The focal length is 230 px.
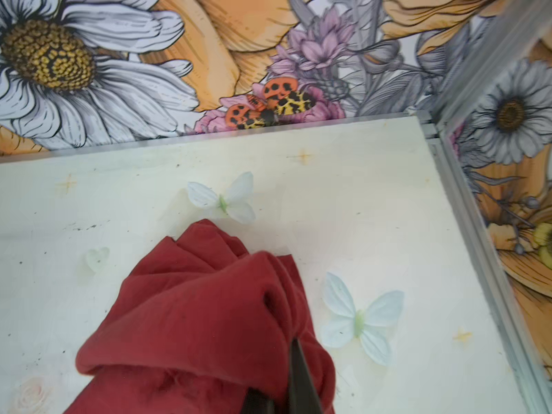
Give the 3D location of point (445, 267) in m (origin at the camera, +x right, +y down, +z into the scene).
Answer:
(0.228, 0.077, 0.302)

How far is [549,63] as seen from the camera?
0.27 m

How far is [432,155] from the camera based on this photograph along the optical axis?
37.1 centimetres

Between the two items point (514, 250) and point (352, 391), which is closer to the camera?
point (352, 391)

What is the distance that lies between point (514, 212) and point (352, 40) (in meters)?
0.32

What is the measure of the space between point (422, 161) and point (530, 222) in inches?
5.96

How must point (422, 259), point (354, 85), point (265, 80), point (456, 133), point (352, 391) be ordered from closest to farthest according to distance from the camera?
point (352, 391), point (422, 259), point (265, 80), point (354, 85), point (456, 133)

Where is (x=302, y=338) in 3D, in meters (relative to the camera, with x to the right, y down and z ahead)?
(0.014, 0.068, 0.124)

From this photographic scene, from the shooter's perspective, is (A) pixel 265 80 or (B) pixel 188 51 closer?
(B) pixel 188 51

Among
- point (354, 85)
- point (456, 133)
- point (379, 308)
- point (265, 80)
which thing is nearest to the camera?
point (379, 308)

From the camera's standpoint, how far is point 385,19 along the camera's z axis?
11.34 inches

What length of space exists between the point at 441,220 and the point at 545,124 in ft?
0.50

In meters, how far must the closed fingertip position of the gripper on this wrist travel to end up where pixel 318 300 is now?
0.22

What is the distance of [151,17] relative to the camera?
0.27 m

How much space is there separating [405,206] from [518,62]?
0.22m

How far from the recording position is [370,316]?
28.3 centimetres

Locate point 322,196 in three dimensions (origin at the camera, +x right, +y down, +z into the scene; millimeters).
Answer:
(70, -14, 349)

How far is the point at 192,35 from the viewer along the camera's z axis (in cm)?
28.4

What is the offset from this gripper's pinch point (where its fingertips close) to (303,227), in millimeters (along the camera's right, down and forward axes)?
(39, -26, 241)

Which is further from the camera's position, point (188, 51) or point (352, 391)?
point (188, 51)

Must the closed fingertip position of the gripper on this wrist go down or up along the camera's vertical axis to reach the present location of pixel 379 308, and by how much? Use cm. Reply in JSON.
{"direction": "down", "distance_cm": 6.6}

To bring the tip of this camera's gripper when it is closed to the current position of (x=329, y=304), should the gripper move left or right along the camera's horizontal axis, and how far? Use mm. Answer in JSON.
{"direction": "right", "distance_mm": 68}

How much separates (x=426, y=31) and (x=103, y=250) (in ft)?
1.70

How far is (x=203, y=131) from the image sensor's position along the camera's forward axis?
425 mm

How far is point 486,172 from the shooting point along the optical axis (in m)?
0.36

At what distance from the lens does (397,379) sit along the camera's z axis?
25.8 centimetres

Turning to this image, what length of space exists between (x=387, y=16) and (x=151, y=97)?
0.33 m
